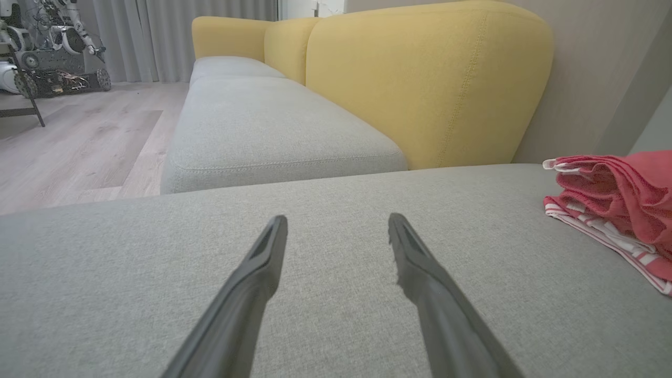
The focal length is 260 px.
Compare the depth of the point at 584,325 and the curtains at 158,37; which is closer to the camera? The nearer one is the point at 584,325.
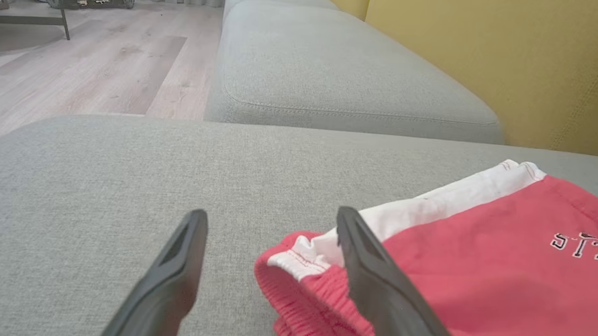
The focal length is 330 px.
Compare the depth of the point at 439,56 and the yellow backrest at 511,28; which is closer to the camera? The nearer one is the yellow backrest at 511,28.
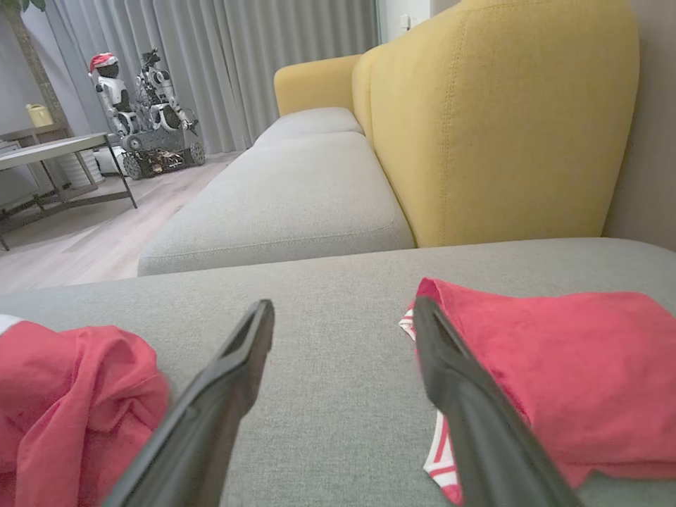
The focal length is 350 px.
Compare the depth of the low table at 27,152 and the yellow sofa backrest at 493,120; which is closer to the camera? The nearer one is the yellow sofa backrest.
